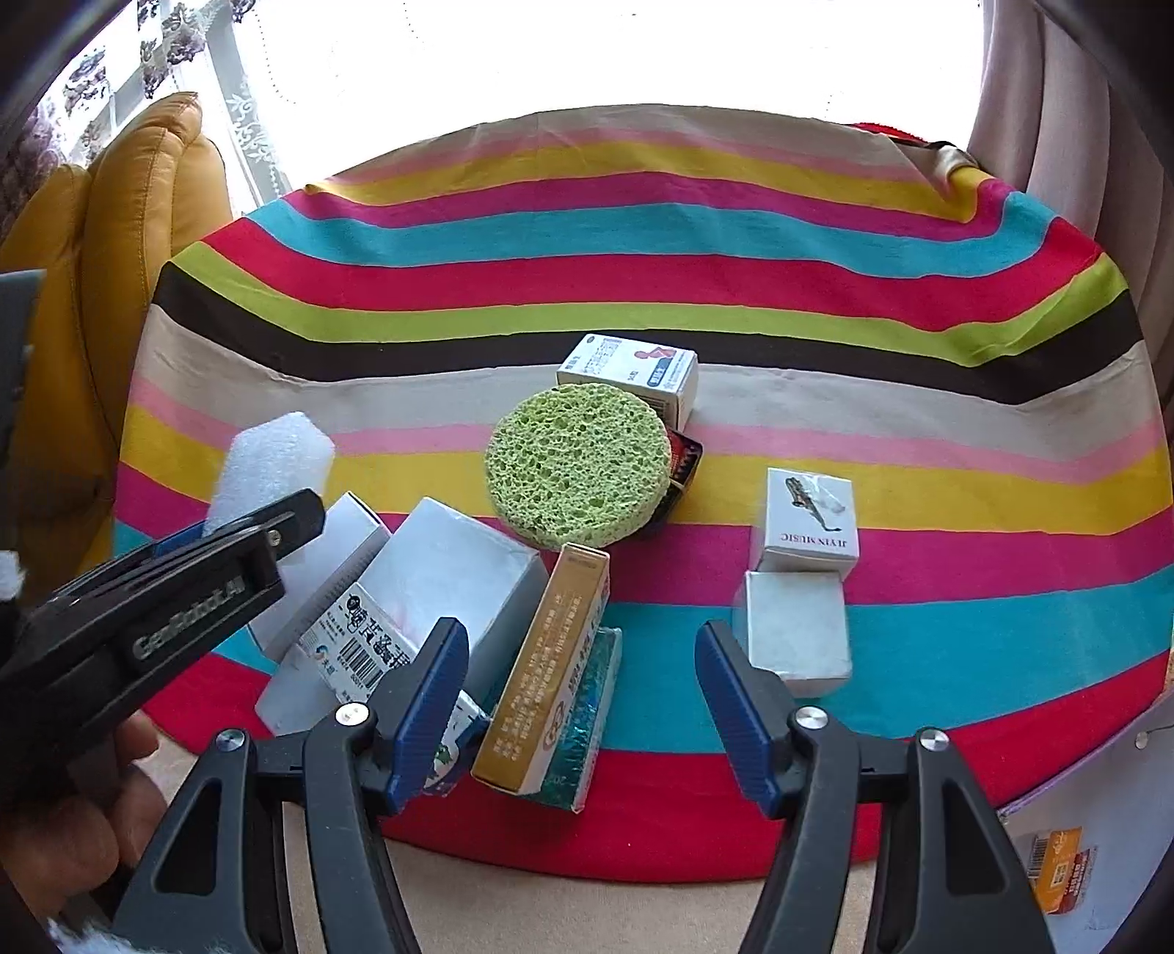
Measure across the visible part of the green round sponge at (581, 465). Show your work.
Real size ~ 7.6 cm
Endpoints: (484, 473), (670, 459)
Size in the image = sqrt((670 - 484)**2 + (473 - 459)**2) = 187 px
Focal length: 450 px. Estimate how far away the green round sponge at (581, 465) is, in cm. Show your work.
Distance from the camera = focal length * real size / size in the image = 450 * 7.6 / 187 = 18.3 cm
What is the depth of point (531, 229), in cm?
37.6
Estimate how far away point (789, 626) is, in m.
0.144
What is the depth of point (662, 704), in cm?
16.5
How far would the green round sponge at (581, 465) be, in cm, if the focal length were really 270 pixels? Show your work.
Distance from the camera = focal length * real size / size in the image = 270 * 7.6 / 187 = 11.0 cm
